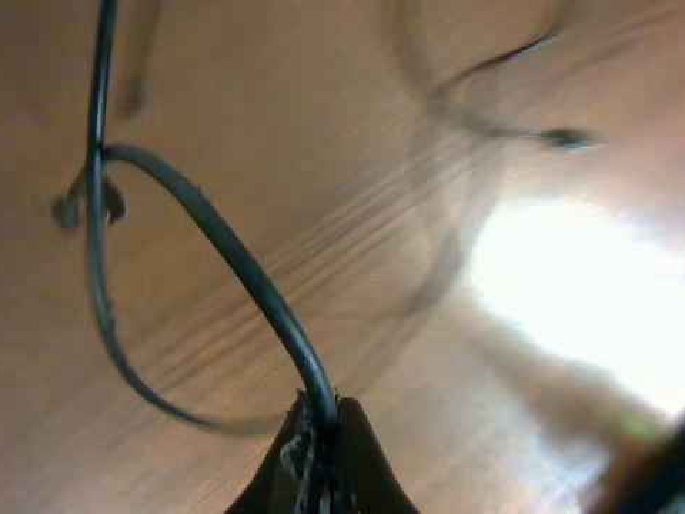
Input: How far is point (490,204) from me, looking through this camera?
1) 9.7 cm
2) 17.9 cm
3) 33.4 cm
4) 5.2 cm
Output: 3
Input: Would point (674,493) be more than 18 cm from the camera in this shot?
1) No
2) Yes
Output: 2
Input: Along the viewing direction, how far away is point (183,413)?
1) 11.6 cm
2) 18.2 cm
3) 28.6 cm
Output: 3
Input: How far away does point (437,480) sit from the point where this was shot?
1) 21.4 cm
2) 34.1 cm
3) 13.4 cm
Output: 2
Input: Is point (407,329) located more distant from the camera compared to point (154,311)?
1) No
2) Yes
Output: 2
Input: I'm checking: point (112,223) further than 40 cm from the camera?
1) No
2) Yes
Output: 1
